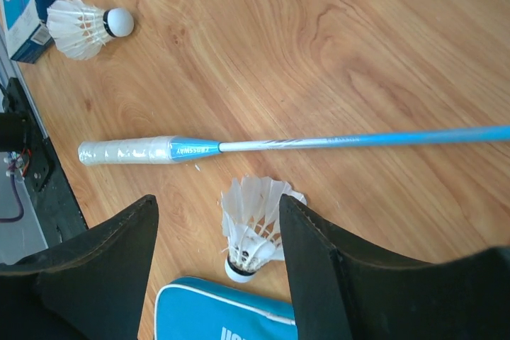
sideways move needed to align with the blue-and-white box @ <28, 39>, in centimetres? 25.6 centimetres to the left
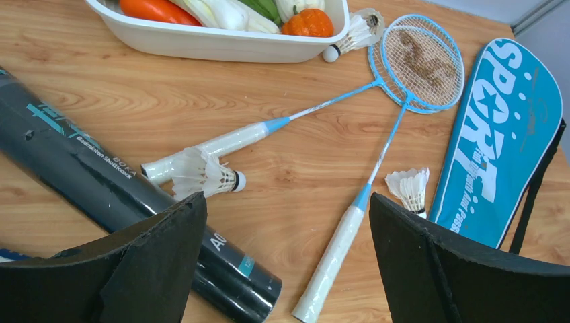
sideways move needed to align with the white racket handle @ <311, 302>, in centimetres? 2.6 centimetres to the right
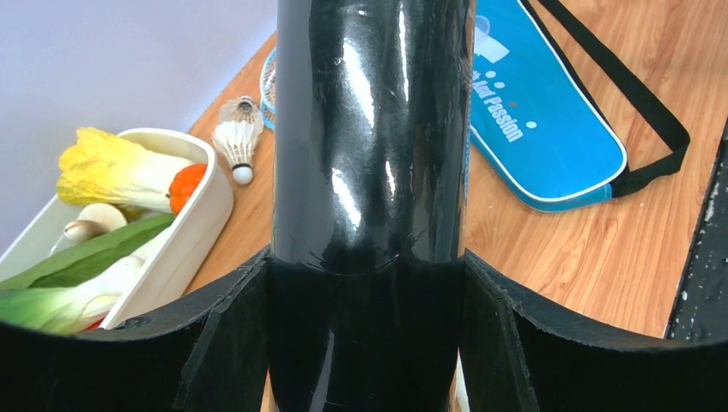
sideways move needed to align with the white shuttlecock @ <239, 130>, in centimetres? 18.4 centimetres to the left
